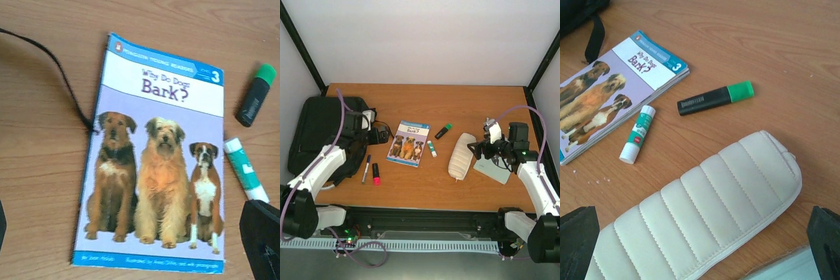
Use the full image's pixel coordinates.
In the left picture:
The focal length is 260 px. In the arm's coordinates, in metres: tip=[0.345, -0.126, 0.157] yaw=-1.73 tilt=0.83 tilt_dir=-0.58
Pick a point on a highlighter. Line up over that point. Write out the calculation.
Highlighter: pixel (255, 94)
Spot straight below the gripper: (53, 209)
Gap right in the picture ≈ 0.248 m
Gap up in the picture ≈ 0.143 m
Picture right, in the arm's axes = (cos(yaw), sin(yaw)) = (cos(-1.73), sin(-1.73)) = (-0.159, -0.987)
Picture up, in the arm's axes = (-sin(yaw), cos(yaw)) = (0.987, -0.159)
Move = gap right * picture right + gap up * picture up = 0.248 * (-0.159, -0.987) + 0.143 * (0.987, -0.159) = (0.102, -0.268) m
New position = tip + move = (0.345, -0.126) + (0.102, -0.268) = (0.447, -0.394) m
Length of the move = sqrt(0.102^2 + (-0.268)^2) = 0.287 m
Lined up already (within 0.02 m)? 0.287 >= 0.02, so no
